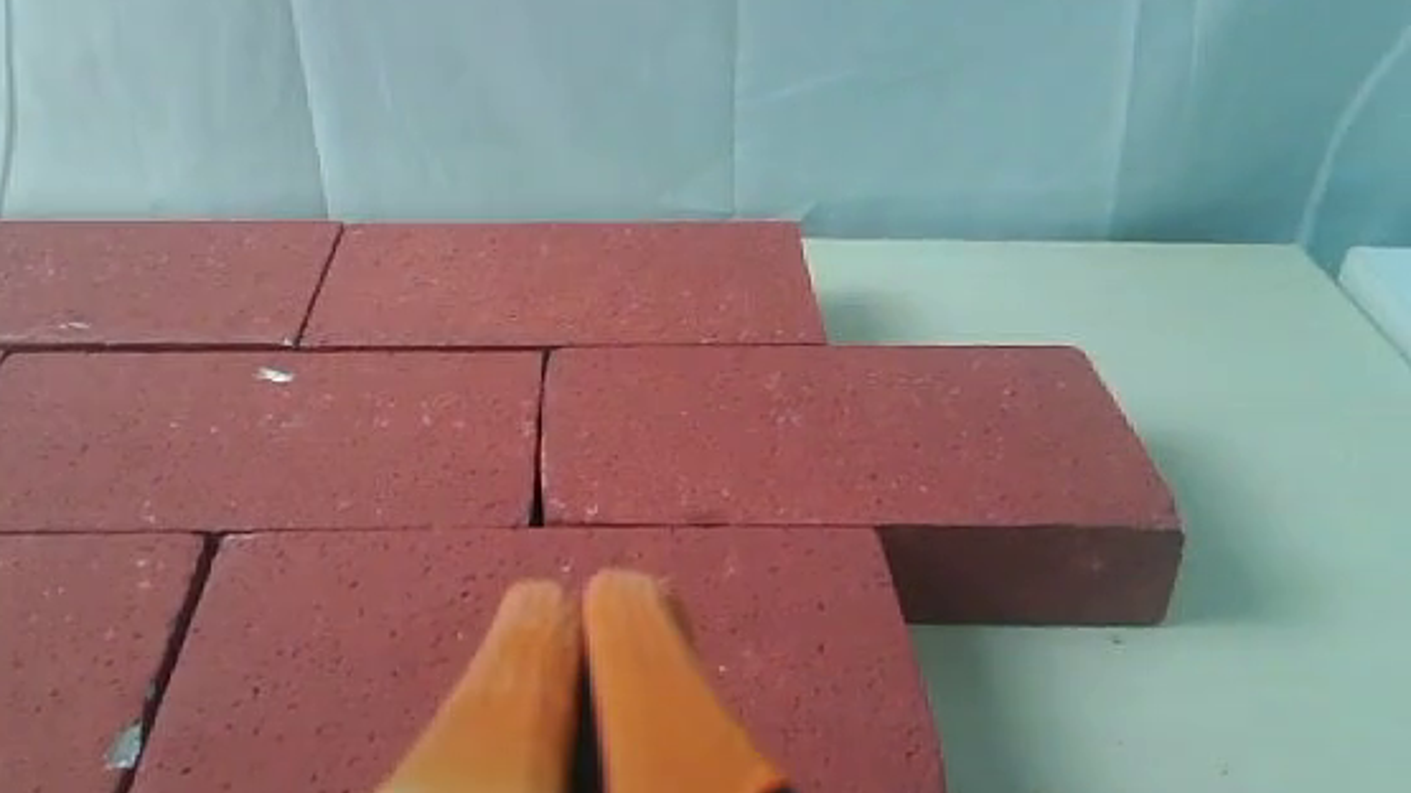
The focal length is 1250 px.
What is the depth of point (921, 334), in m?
0.661
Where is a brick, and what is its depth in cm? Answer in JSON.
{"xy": [1000, 468], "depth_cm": 48.6}
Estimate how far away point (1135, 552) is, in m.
0.465
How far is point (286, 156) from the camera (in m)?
0.764
